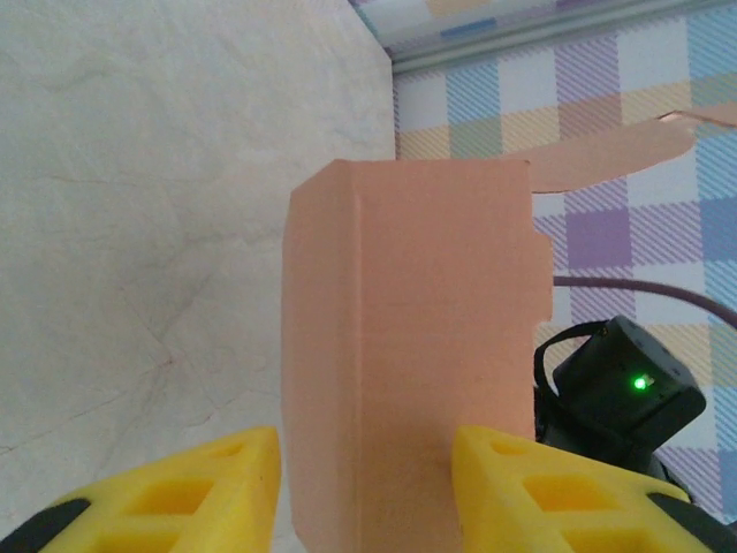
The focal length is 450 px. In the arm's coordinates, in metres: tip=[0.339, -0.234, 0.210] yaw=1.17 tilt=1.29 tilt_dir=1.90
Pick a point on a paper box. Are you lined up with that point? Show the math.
Paper box: pixel (418, 264)
Where the gripper would land if it went straight down: (359, 448)
Offset right in the image ~ 0.002 m
Offset up in the image ~ 0.038 m
Image right, in the arm's axes = (cos(yaw), sin(yaw)) = (cos(1.17), sin(1.17)) = (0.390, 0.921)
Image up, in the arm's axes = (-sin(yaw), cos(yaw)) = (-0.921, 0.390)
Move = offset right * image right + offset up * image up = 0.002 * (0.390, 0.921) + 0.038 * (-0.921, 0.390) = (-0.034, 0.017) m
New position = tip + move = (0.339, -0.234) + (-0.034, 0.017) = (0.305, -0.217) m
Length of the move = sqrt((-0.034)**2 + 0.017**2) = 0.038 m
Lined up (within 0.02 m)? 0.038 >= 0.02, so no
